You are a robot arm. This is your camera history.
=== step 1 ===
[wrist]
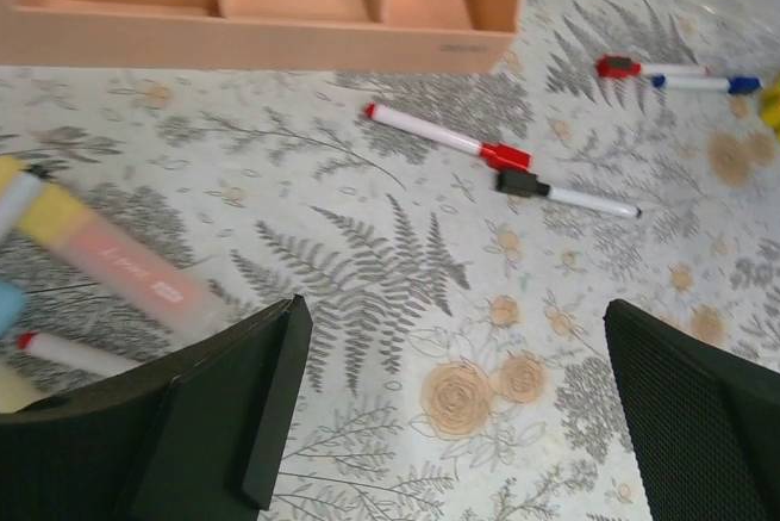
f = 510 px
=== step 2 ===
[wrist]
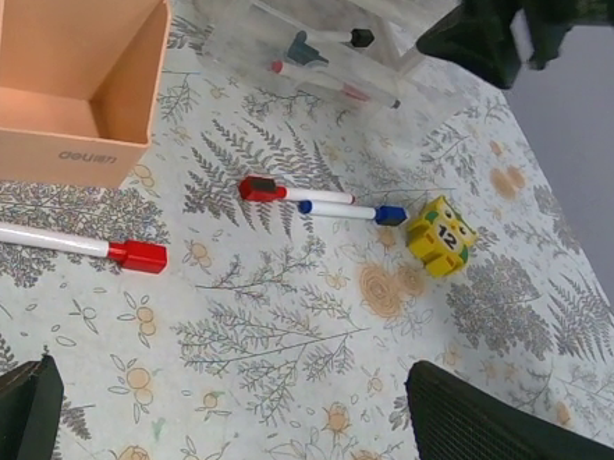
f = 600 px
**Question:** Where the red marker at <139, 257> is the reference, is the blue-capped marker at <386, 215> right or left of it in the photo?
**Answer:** Right

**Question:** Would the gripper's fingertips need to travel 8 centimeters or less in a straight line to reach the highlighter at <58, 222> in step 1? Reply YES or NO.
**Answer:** NO

